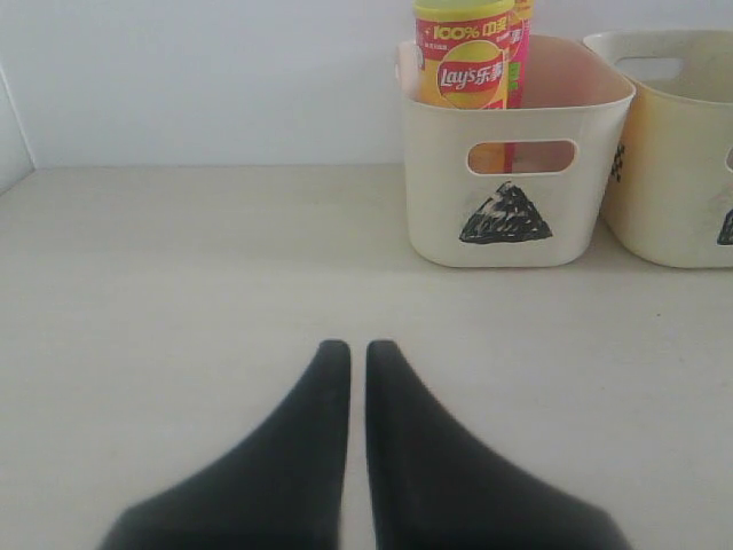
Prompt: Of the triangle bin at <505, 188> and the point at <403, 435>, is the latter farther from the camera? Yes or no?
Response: No.

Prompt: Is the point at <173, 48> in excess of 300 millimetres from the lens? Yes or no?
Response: Yes.

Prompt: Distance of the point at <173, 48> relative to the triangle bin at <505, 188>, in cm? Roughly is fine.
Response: 41 centimetres.

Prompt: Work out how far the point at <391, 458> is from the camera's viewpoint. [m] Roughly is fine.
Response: 0.07 metres.

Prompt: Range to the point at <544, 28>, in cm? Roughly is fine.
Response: 61 centimetres.

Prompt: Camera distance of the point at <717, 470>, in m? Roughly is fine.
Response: 0.31 metres.

